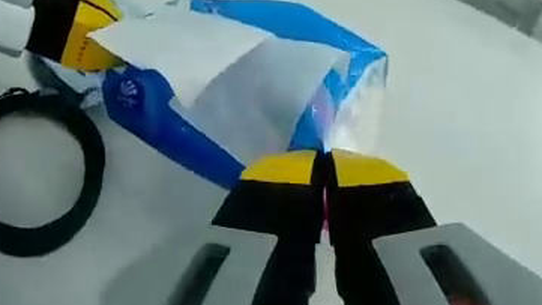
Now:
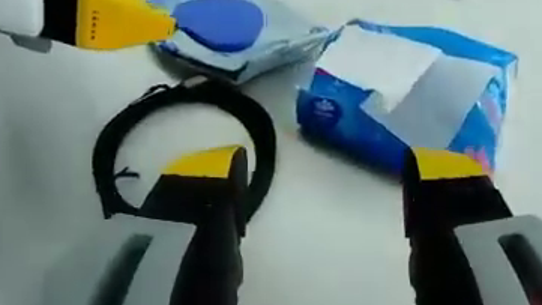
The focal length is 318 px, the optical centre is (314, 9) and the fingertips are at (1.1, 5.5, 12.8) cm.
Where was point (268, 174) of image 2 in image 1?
[93, 196]
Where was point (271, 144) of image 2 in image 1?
[98, 173]
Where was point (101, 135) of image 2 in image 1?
out of view
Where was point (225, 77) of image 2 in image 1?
[73, 97]
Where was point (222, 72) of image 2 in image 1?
[72, 92]
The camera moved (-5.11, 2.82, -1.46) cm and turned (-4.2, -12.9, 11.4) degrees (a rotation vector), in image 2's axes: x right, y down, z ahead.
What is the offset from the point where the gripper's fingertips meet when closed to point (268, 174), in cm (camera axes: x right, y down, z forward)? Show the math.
In image 1: (93, 196)
Lens distortion: too large to triangulate
Depth ≈ 17.3 cm
Right of the camera ≈ -2.8 cm
Down from the camera ≈ 10.0 cm
Offset = (right, down, depth) − fingertips = (-2.8, 10.0, 17.3) − (1.1, 5.5, 12.8) = (-3.9, 4.5, 4.5) cm
Between the fingers? no
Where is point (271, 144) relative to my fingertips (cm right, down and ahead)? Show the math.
In image 1: (98, 173)
Lens distortion: too large to triangulate
Depth ≈ 19.3 cm
Right of the camera ≈ -2.8 cm
Down from the camera ≈ 8.9 cm
Offset = (right, down, depth) − fingertips = (-2.8, 8.9, 19.3) − (1.1, 5.5, 12.8) = (-3.9, 3.4, 6.5) cm
Between the fingers? no
